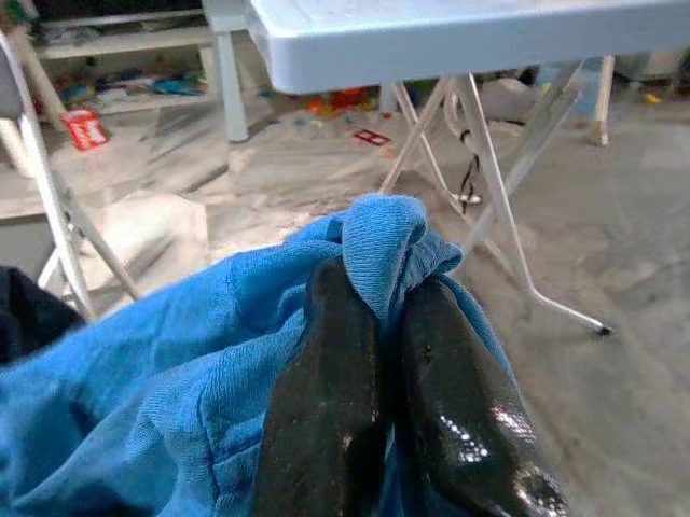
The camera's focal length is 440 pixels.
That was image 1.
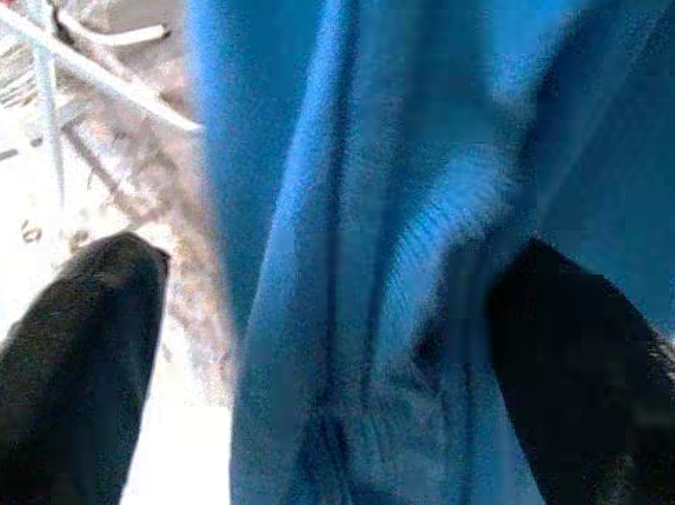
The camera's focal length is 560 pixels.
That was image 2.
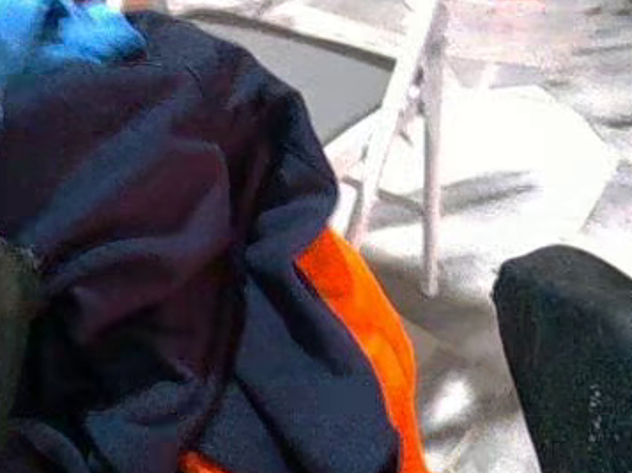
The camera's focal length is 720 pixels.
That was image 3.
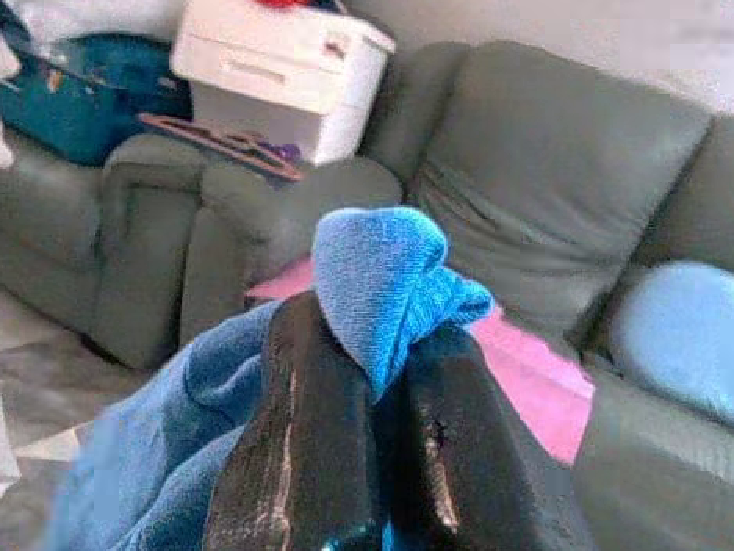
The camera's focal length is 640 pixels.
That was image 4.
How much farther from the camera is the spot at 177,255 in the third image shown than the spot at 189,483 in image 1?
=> 13.1 cm.
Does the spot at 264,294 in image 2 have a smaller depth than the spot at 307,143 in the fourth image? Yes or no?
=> Yes.
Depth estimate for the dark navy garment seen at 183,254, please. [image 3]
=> 22.0 cm.
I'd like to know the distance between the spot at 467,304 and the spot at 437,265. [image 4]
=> 1.0 cm.
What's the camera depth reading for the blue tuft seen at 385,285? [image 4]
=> 7.5 cm.
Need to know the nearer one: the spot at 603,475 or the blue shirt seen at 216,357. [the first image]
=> The blue shirt seen at 216,357.
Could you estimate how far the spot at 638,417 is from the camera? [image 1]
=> 84.0 cm.
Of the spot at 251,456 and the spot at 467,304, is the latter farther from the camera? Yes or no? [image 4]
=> Yes.
